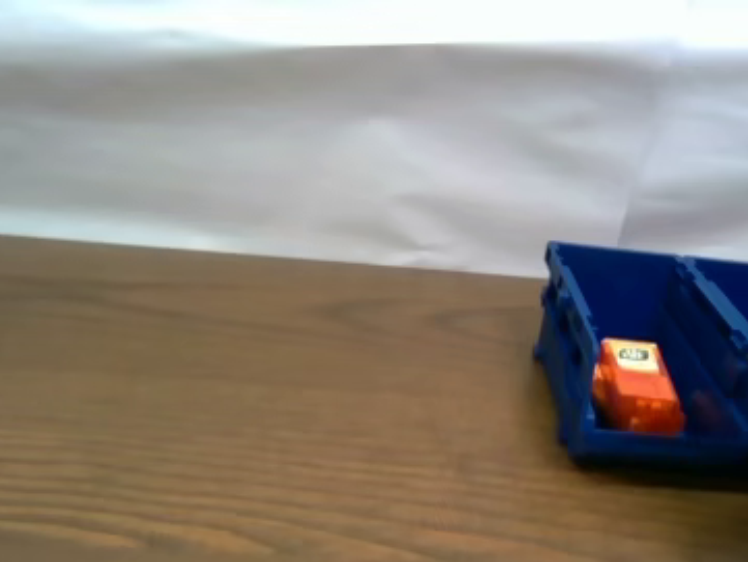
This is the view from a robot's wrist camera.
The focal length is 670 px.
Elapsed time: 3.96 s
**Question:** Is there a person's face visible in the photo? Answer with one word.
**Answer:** No

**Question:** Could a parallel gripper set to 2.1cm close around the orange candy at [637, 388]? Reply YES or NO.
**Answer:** NO

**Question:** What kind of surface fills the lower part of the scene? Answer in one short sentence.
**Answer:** It is a brown surface with a wood grain pattern.

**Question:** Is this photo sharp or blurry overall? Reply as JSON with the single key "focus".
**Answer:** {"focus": "blurry"}

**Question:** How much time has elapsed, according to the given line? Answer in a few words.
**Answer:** 3.96 seconds

